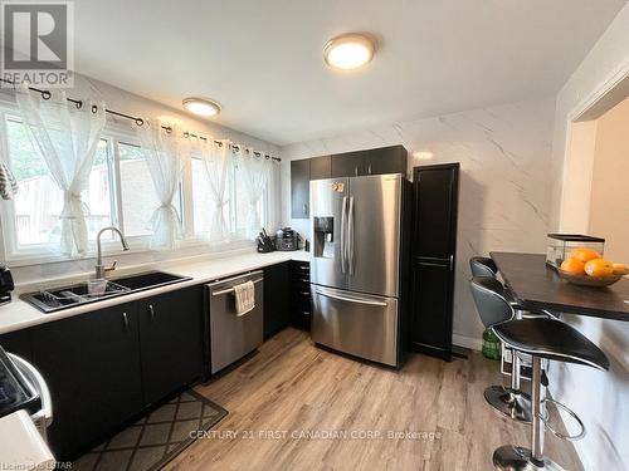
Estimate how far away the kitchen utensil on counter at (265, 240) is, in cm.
345.5
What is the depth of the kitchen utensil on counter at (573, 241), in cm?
143.8
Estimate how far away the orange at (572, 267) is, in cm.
117.7
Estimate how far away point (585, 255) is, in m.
1.181
